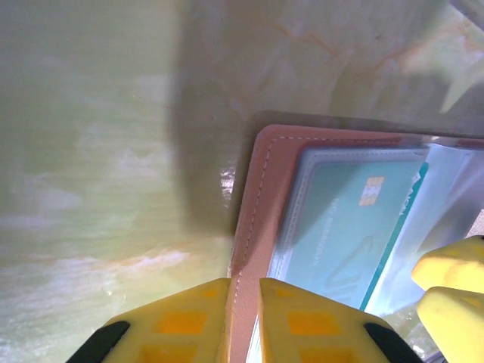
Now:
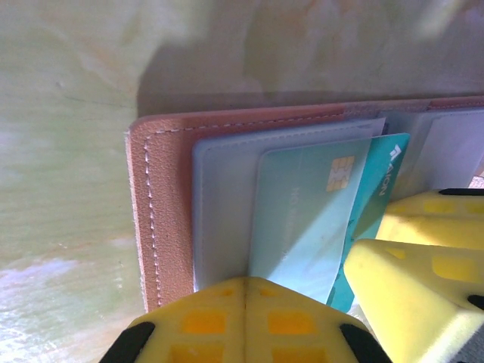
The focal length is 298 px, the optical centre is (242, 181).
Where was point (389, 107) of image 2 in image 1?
[425, 142]
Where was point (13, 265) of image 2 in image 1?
[148, 252]
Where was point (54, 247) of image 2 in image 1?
[177, 241]
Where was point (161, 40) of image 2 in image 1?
[281, 88]
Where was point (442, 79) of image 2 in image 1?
[466, 121]
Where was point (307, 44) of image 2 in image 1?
[373, 93]
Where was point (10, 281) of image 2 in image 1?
[142, 266]
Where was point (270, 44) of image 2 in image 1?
[349, 93]
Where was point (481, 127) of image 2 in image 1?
out of view
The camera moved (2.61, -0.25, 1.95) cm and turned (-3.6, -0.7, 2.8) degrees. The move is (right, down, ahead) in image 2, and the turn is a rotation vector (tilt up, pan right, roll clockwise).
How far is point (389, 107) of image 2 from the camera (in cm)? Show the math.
Same point in image 1: (425, 142)
Lens distortion: small
Corrected for the turn = (425, 142) rotated by (3.6, 0.7, -2.8) degrees = (430, 113)
Shift in x = 430 - 389 = 41 px
Pixels from centre = 430 - 242 = 188 px
Depth = (focal length * move right - pixels from centre * move ahead) / shift = (298 * 2.61 - 188 * 1.95) / 41 = (777.78 - 366.6) / 41 = 411.18 / 41 = 10.0 cm
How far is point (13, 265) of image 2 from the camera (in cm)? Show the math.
Same point in image 1: (148, 252)
Lens distortion: small
Corrected for the turn = (148, 252) rotated by (3.6, 0.7, -2.8) degrees = (156, 237)
Shift in x = 156 - 13 = 143 px
Pixels from centre = 156 - 242 = -86 px
Depth = (focal length * move right - pixels from centre * move ahead) / shift = (298 * 2.61 - (-86) * 1.95) / 143 = (777.78 - (-167.7)) / 143 = 945.48 / 143 = 6.6 cm
